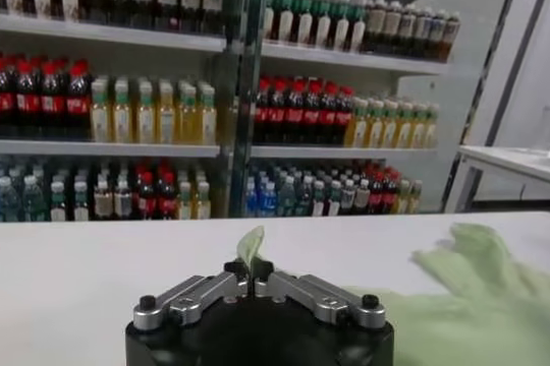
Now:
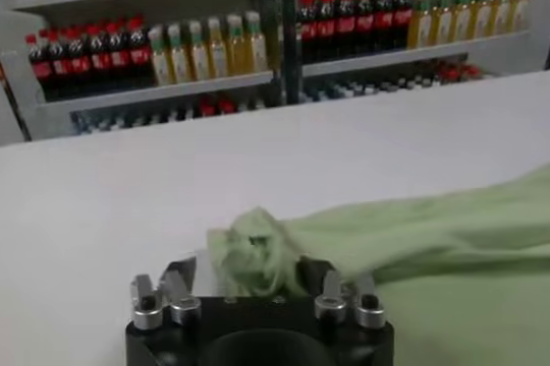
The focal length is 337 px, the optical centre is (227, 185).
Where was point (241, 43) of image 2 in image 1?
[192, 113]
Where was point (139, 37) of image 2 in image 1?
[79, 85]
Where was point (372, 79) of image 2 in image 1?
[309, 166]
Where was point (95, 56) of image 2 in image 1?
[21, 95]
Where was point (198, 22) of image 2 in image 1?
[149, 83]
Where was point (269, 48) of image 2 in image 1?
[219, 123]
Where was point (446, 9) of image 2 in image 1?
[378, 119]
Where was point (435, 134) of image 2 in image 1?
[430, 290]
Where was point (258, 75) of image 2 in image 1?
[204, 148]
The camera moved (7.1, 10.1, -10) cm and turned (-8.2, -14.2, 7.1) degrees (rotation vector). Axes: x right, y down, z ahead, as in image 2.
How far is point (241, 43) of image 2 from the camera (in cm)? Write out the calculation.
In image 1: (192, 113)
Lens distortion: small
Without the rotation = (192, 113) rotated by (8.2, 14.2, -7.1) degrees = (264, 60)
Shift in x = 264 - 241 = 23 px
Pixels from centre = 264 - 227 = 37 px
Depth = (focal length · move right - pixels from centre · move ahead) / shift = (337 · 7.1 - 37 · (-10)) / 23 = (2392.7 - (-370)) / 23 = 2762.7 / 23 = 120.1 cm
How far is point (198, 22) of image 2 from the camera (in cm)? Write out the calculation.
In image 1: (149, 83)
Lens distortion: small
Without the rotation = (149, 83) rotated by (8.2, 14.2, -7.1) degrees = (217, 37)
Shift in x = 217 - 198 = 19 px
Pixels from centre = 217 - 227 = -10 px
Depth = (focal length · move right - pixels from centre · move ahead) / shift = (337 · 7.1 - (-10) · (-10)) / 19 = (2392.7 - 100) / 19 = 2292.7 / 19 = 120.7 cm
